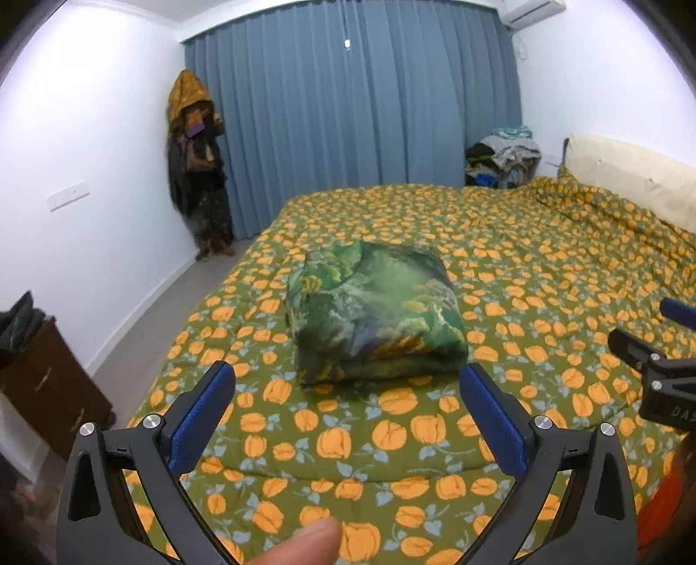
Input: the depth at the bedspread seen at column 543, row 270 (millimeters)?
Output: 619 mm
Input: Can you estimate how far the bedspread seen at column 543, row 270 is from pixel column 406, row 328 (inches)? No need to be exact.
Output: 23 in
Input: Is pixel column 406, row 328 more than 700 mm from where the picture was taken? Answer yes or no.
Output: no
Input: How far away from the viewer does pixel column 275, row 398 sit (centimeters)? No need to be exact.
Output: 34 cm
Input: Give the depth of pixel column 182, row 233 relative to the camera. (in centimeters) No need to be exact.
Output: 211 cm
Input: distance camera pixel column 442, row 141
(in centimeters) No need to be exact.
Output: 201 cm
